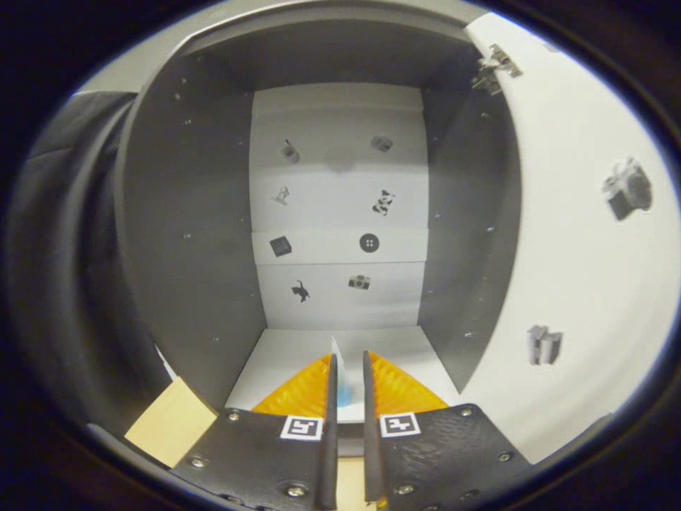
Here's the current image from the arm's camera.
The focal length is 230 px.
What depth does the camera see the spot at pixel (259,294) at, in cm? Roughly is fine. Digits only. 45
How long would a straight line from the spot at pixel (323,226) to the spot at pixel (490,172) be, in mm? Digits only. 308
